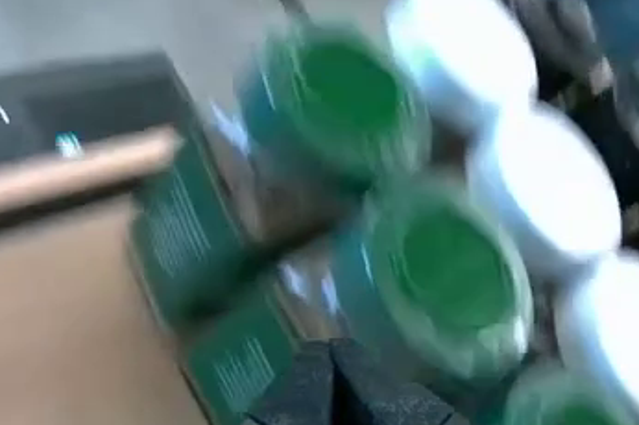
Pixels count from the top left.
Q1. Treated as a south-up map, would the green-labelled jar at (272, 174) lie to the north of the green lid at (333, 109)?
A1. yes

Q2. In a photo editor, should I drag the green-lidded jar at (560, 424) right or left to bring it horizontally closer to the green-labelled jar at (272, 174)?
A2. left

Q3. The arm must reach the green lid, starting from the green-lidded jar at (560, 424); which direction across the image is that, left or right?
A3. left

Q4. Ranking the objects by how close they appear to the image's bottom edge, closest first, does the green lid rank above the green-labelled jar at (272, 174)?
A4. no

